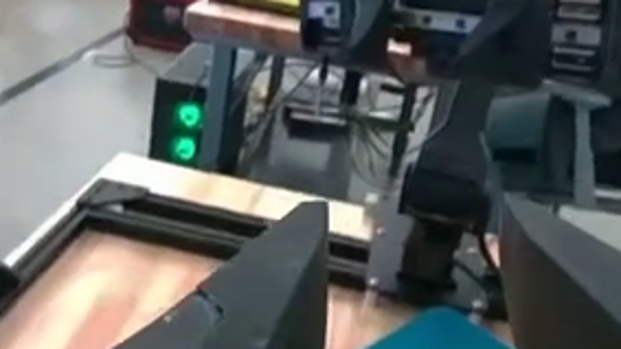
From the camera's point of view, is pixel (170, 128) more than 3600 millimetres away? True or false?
false
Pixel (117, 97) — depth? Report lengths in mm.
3466
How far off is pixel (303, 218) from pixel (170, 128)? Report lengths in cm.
233.8
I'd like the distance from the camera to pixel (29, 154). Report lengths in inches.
110.6
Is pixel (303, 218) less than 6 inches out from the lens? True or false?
true
